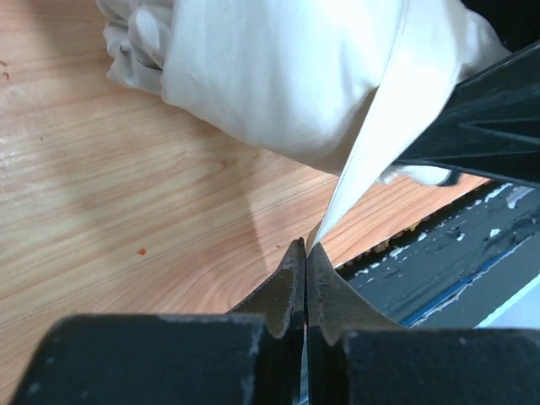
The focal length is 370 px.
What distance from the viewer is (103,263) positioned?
150 mm

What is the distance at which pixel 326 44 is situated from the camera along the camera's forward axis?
0.294 feet

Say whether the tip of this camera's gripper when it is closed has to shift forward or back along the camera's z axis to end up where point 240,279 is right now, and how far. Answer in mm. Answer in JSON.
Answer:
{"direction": "forward", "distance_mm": 32}

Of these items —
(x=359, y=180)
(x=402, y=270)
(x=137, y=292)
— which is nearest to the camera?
(x=359, y=180)

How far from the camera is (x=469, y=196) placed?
24.7 centimetres

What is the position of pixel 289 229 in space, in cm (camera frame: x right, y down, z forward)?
(1.0, 1.4, 18.4)

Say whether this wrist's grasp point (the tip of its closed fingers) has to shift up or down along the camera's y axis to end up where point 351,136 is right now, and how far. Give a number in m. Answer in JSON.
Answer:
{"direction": "up", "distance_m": 0.038}

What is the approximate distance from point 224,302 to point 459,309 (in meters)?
0.198

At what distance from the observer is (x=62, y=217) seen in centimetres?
13.9

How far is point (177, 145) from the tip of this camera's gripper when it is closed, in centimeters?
6.6

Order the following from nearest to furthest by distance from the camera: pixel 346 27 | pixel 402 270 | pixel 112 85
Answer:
pixel 346 27, pixel 112 85, pixel 402 270

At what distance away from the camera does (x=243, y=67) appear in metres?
0.095

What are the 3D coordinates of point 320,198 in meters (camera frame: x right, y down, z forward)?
(0.026, -0.002, 0.187)

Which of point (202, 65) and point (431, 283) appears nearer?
point (202, 65)

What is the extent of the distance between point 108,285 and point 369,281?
0.144 metres

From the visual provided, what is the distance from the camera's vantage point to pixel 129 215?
149mm

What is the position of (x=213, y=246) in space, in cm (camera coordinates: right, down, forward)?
(-2.5, 2.0, 16.9)

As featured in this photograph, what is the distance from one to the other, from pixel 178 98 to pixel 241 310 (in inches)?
2.40

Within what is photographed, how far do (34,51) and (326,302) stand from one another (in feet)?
0.389

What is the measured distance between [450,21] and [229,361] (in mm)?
111

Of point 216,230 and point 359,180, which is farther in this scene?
point 216,230

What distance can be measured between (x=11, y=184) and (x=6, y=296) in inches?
1.63

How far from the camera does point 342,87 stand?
0.095m

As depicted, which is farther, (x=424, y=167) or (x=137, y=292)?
(x=137, y=292)

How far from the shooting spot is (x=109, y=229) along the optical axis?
0.148 metres

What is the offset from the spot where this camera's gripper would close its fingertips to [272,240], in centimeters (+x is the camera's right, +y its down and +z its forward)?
(-1.4, 0.0, 3.3)

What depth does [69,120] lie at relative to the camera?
0.132 m
